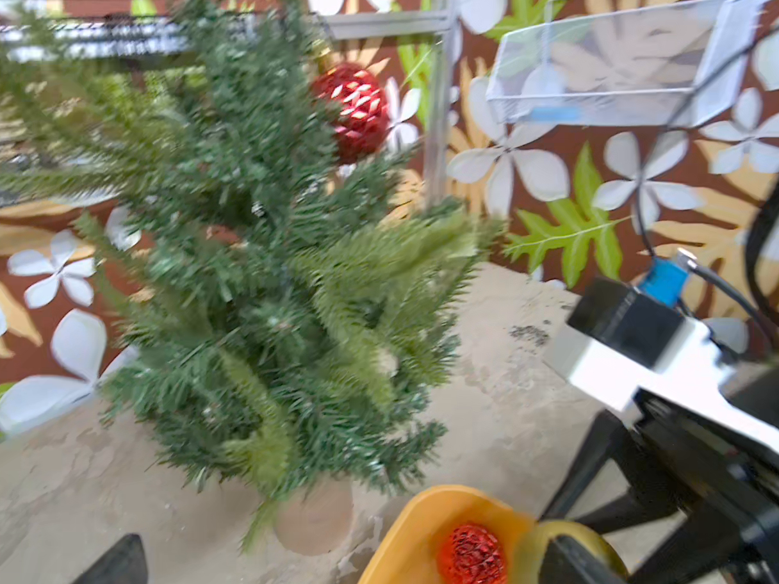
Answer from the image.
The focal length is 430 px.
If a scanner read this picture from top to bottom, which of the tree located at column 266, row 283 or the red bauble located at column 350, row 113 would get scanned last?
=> The tree.
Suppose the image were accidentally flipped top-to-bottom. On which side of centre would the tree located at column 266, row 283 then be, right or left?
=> Left.
